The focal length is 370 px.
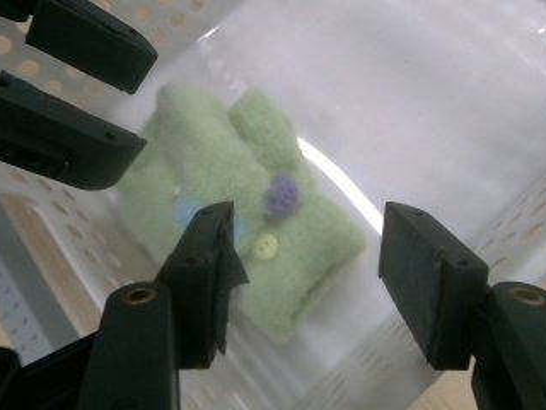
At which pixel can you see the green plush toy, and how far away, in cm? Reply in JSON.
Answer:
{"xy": [212, 171], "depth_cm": 13.4}

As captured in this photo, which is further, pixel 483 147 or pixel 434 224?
pixel 483 147

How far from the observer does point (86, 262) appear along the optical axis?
0.155m

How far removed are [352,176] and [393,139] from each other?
30mm

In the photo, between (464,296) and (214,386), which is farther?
(214,386)

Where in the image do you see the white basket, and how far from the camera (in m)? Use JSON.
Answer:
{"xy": [511, 111], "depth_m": 0.188}

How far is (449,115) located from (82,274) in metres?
0.189

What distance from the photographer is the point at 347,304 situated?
0.174 meters

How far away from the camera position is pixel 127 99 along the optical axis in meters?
0.226

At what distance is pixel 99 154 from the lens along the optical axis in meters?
0.097

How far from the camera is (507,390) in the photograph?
62 mm

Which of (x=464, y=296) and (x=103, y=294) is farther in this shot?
(x=103, y=294)

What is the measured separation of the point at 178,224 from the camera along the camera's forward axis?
0.465ft

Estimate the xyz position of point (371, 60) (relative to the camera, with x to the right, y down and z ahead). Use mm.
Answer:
(55, -81, 208)

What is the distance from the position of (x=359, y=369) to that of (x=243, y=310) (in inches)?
2.02

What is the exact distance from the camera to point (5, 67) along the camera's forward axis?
0.172 meters

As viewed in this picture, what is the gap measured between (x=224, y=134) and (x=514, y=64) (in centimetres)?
16.3

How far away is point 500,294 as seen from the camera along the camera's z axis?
0.066 m

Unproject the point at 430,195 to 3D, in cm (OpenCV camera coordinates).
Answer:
(7.8, -0.5, 18.3)
